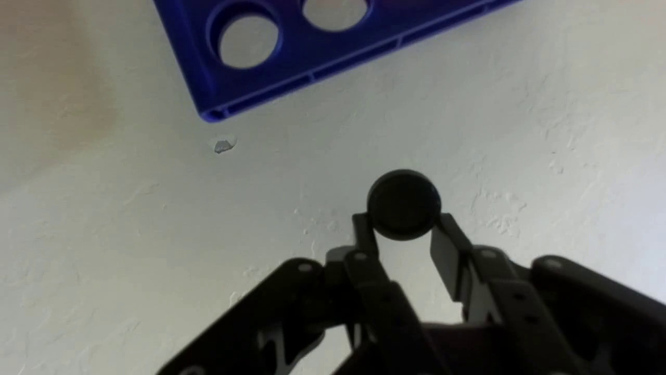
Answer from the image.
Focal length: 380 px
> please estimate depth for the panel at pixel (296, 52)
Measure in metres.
0.137
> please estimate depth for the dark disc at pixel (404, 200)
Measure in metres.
0.167
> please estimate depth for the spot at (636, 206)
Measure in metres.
0.310
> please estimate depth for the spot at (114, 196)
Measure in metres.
0.282
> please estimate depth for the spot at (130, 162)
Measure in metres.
0.284
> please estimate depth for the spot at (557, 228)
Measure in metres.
0.304
